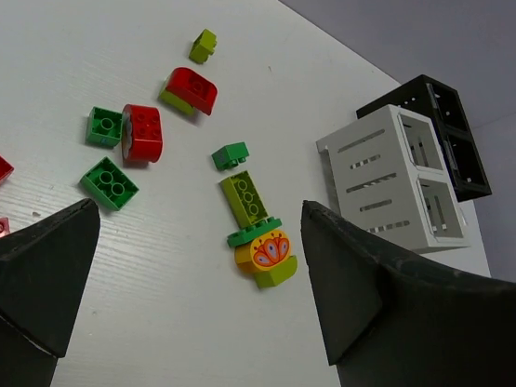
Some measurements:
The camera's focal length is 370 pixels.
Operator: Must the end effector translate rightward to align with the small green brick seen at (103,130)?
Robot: No
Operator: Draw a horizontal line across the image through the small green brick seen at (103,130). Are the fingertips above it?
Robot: No
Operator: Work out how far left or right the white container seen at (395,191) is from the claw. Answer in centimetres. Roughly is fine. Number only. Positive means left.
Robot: -24
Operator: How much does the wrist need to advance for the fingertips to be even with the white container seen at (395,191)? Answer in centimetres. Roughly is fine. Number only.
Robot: 19
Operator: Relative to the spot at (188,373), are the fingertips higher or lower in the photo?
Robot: Higher
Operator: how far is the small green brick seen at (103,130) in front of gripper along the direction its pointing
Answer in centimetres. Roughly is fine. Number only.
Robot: 18
